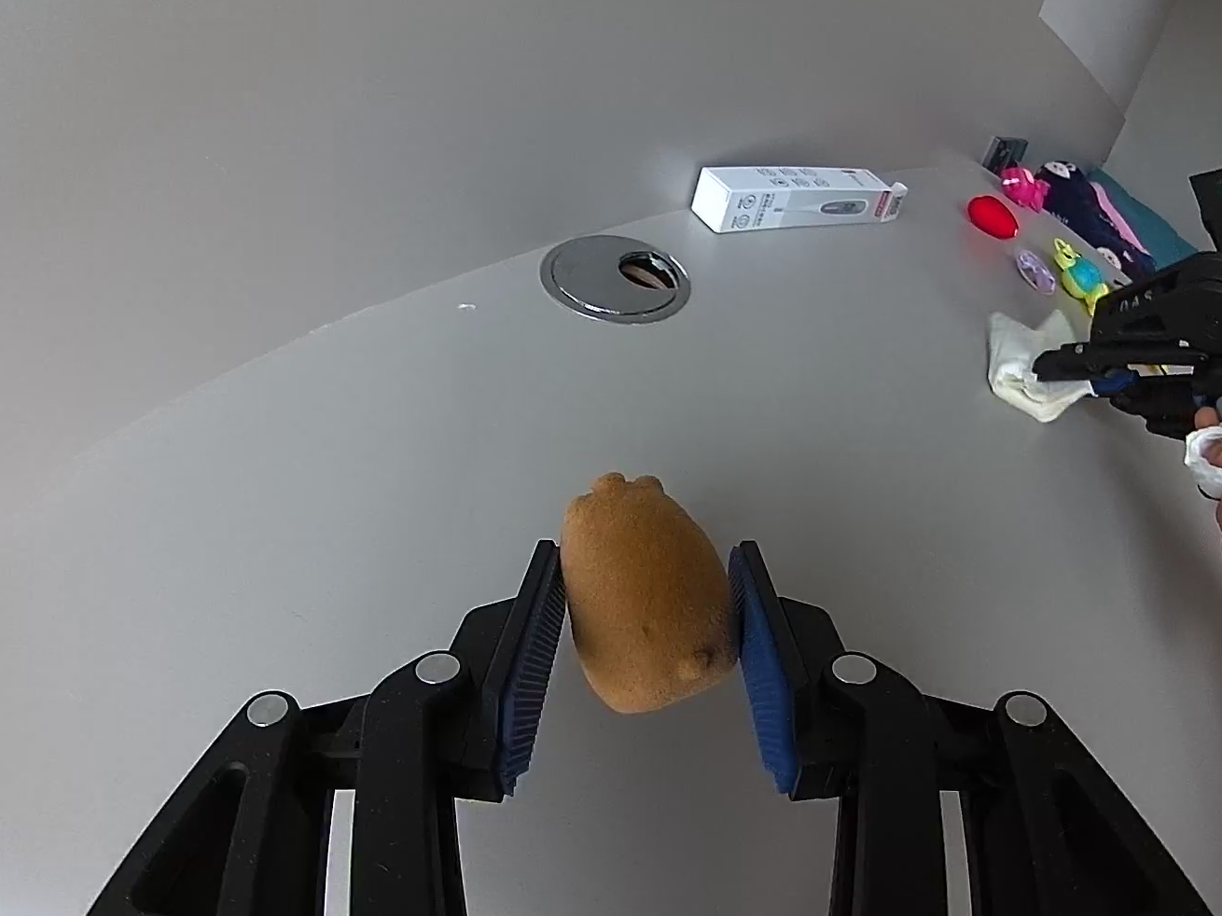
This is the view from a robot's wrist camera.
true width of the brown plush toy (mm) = 31
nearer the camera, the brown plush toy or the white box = brown plush toy
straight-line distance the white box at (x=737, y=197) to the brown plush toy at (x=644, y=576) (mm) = 236
